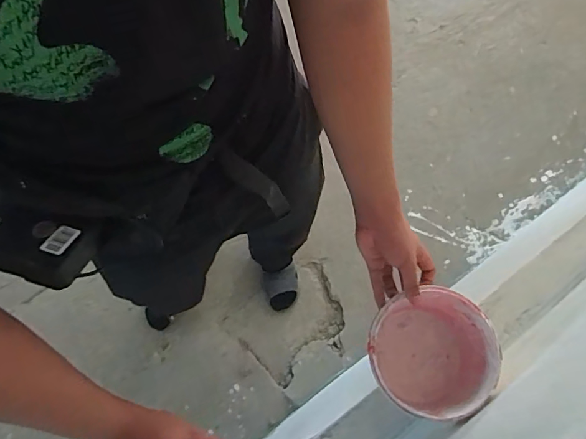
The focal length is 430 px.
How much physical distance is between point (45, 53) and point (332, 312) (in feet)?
4.006

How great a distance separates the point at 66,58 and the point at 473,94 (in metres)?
1.532

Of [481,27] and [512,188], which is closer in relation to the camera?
[512,188]

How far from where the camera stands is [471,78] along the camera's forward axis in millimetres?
1538

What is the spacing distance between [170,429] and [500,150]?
137.4 centimetres

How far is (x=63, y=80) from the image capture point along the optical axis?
260 millimetres

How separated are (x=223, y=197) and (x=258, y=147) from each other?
77 millimetres

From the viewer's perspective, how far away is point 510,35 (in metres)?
1.575

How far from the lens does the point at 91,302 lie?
1302 mm

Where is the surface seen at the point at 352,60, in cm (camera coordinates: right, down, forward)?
(5.9, -15.9, 42.7)

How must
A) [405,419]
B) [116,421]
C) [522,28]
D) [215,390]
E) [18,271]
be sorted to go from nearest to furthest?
[18,271] < [116,421] < [405,419] < [215,390] < [522,28]

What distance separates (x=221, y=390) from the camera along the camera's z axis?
50.10 inches

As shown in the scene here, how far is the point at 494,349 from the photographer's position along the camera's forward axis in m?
0.563

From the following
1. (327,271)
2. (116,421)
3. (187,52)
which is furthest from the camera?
(327,271)

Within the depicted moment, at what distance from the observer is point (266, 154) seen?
1.624 ft

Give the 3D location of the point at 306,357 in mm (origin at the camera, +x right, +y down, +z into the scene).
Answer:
(42, 416, 1317)

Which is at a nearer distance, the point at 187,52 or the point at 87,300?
the point at 187,52

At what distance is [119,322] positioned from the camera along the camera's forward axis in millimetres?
1325

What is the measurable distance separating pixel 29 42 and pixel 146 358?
124.7 cm

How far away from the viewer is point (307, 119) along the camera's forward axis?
560mm

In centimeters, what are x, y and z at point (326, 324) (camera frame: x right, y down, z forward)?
(10.6, 32.8, 135.5)

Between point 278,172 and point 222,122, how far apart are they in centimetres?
14.2

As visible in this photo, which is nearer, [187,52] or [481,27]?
[187,52]
